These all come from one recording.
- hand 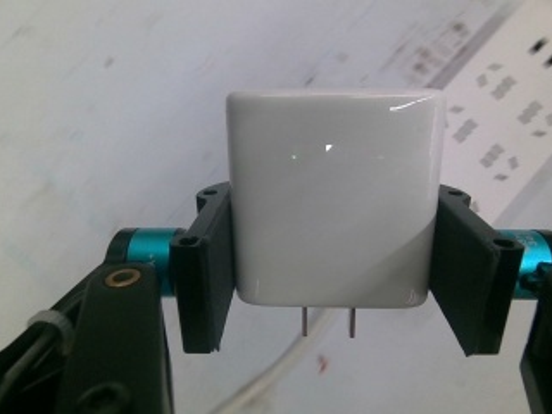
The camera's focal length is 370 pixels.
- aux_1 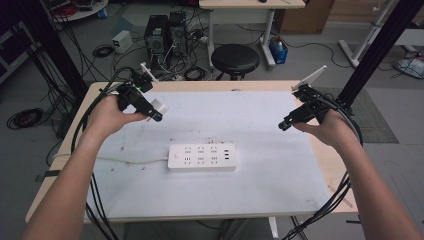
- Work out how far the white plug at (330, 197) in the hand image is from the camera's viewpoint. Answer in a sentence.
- The white plug at (330, 197) in the hand image sits about 3.4 inches away.
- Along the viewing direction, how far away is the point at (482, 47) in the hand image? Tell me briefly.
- About 11.5 inches.
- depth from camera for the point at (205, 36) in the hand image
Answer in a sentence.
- I'd say 11.4 inches.
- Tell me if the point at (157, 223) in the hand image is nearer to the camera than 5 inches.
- no
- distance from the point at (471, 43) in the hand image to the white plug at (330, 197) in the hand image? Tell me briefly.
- About 11.2 inches apart.
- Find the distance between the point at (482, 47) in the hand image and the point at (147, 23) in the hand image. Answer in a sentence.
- I'd say 10.5 inches.
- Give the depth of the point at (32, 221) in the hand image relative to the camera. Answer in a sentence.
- It's roughly 10.8 inches from the lens.
